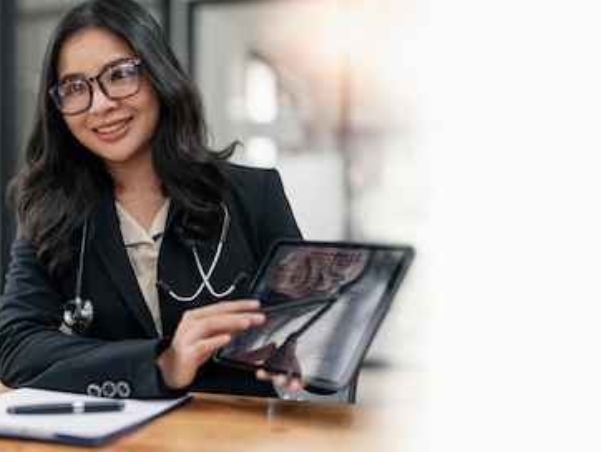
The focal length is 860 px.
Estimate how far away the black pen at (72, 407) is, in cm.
121.3
